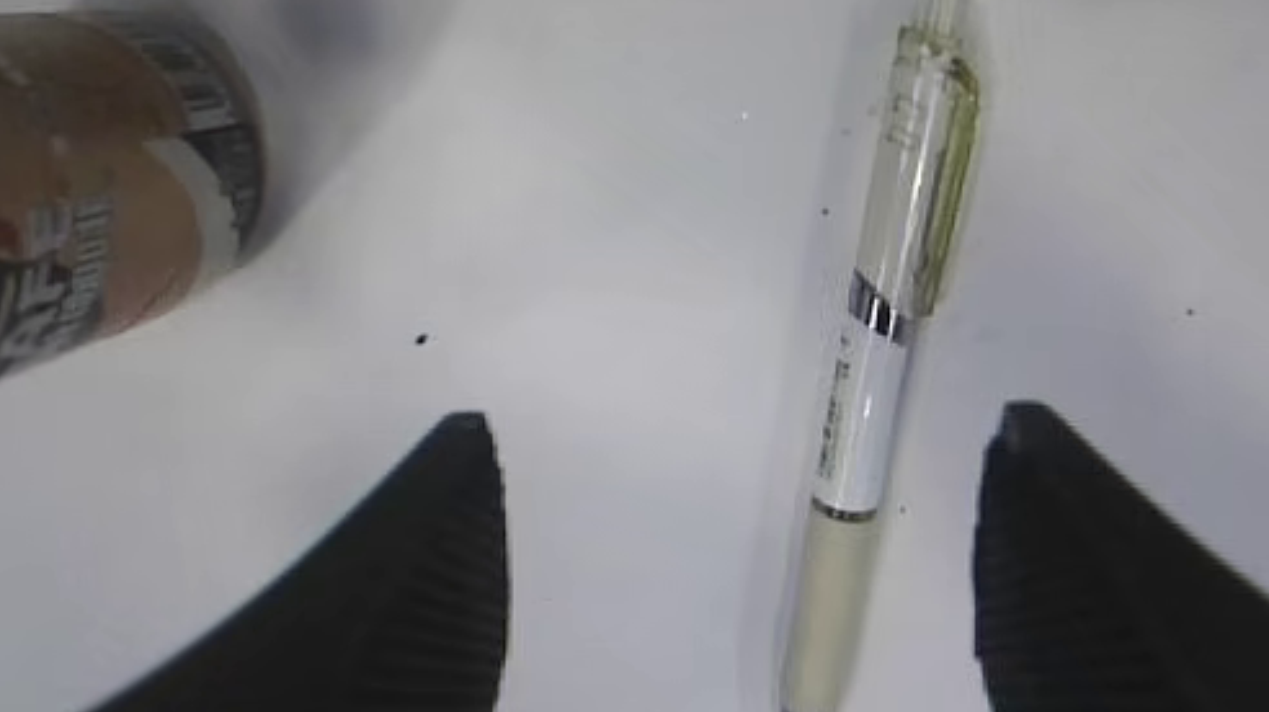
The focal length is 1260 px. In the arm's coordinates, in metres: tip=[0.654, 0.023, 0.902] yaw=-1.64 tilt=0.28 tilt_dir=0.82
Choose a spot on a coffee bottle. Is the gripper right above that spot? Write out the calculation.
Coffee bottle: at (68, 228)
Going straight down, the gripper lands at: (852, 175)
Error right in the picture ≈ -0.108 m
Error up in the picture ≈ 0.002 m
Picture right, in the arm's axes = (cos(yaw), sin(yaw)) = (cos(-1.64), sin(-1.64)) = (-0.069, -0.998)
Picture up, in the arm's axes = (-sin(yaw), cos(yaw)) = (0.998, -0.069)
Move = error right × picture right + error up × picture up = -0.108 × (-0.069, -0.998) + 0.002 × (0.998, -0.069) = (0.009, 0.108) m
Target = tip + move = (0.654, 0.023) + (0.009, 0.108) = (0.663, 0.131) m
Distance to move = √(0.009² + 0.108²) = 0.108 m
Lined up (within 0.02 m)? 0.108 ≥ 0.02, so no
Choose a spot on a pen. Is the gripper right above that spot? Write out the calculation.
Pen: at (891, 346)
Going straight down, the gripper lands at: (852, 175)
Error right in the picture ≈ 0.008 m
Error up in the picture ≈ -0.028 m
Picture right, in the arm's axes = (cos(yaw), sin(yaw)) = (cos(-1.64), sin(-1.64)) = (-0.069, -0.998)
Picture up, in the arm's axes = (-sin(yaw), cos(yaw)) = (0.998, -0.069)
Move = error right × picture right + error up × picture up = 0.008 × (-0.069, -0.998) + (-0.028) × (0.998, -0.069) = (-0.028, -0.006) m
Target = tip + move = (0.654, 0.023) + (-0.028, -0.006) = (0.626, 0.017) m
Distance to move = √((-0.028)² + (-0.006)²) = 0.029 m
Lined up (within 0.02 m)? 0.029 ≥ 0.02, so no
